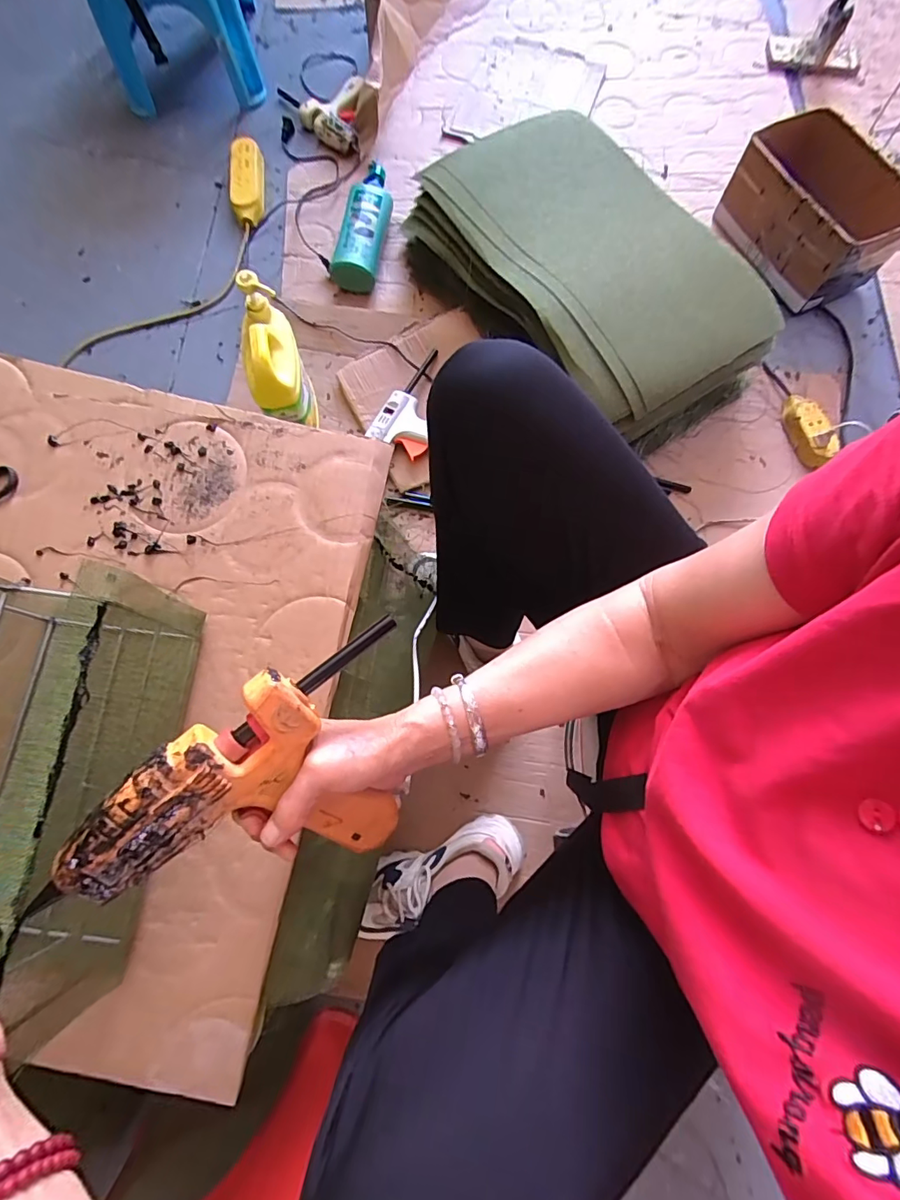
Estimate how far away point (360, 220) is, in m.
0.922
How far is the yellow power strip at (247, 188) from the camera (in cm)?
98.4
